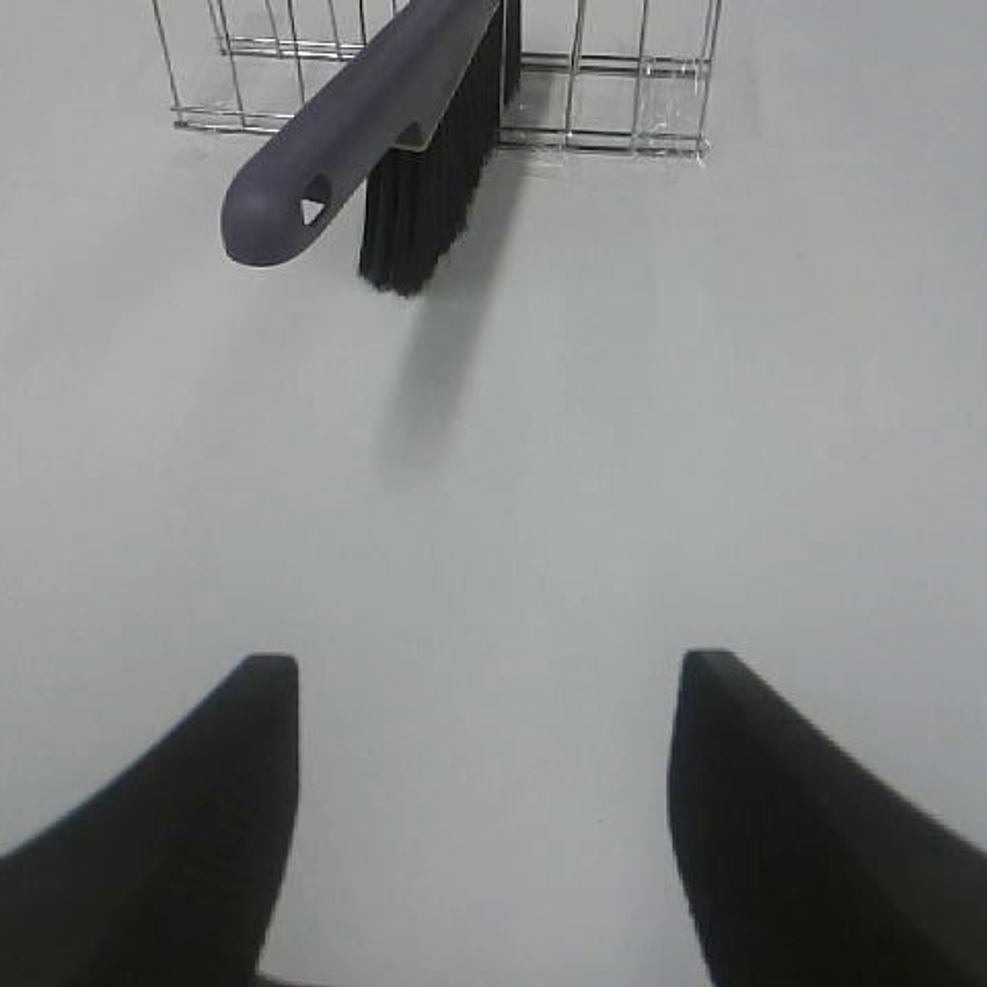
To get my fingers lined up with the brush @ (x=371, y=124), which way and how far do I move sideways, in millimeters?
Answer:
Maybe 35 mm to the left.
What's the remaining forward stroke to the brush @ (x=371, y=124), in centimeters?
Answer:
Something like 28.9 cm.
